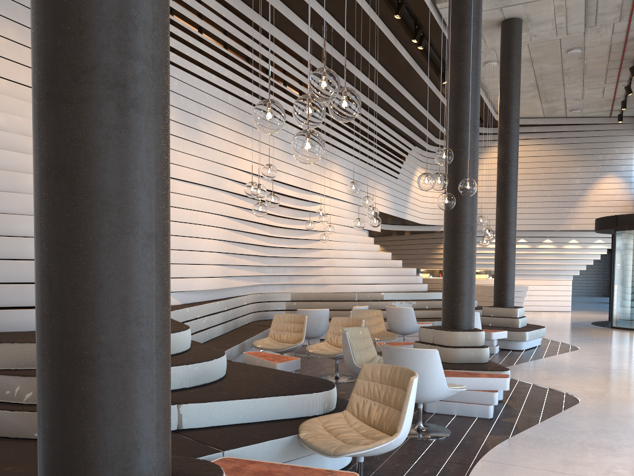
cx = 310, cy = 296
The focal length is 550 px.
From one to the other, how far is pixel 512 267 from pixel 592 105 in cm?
849

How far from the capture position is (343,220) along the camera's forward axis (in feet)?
38.9

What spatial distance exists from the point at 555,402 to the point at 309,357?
3.86 m

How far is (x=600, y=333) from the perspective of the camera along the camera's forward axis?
40.3 feet

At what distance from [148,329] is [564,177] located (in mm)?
18234

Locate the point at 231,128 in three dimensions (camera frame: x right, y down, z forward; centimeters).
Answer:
(-117, -247, 802)

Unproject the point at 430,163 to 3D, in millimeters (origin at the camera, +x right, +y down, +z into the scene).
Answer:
(3910, -4358, 17796)

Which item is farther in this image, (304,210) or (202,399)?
(304,210)

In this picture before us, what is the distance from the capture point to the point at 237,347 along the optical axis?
7.34 m

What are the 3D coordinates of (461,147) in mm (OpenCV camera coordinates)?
(1708, -1688, 6179)

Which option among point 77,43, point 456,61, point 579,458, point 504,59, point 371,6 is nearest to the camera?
point 77,43

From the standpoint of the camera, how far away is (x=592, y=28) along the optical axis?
35.1ft

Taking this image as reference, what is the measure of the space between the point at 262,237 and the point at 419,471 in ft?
21.3

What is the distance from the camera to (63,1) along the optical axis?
1.41 meters

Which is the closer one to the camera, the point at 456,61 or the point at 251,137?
the point at 456,61

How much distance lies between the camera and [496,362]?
8.35m

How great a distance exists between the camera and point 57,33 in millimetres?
1413

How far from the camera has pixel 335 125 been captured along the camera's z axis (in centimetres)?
1135

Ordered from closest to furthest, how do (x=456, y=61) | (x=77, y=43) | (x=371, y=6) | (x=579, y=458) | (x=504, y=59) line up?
(x=77, y=43) < (x=579, y=458) < (x=456, y=61) < (x=371, y=6) < (x=504, y=59)

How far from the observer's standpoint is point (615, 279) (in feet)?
43.9

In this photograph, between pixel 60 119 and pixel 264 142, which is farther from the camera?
pixel 264 142

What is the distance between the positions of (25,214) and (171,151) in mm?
2749

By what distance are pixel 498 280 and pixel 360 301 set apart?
2768mm
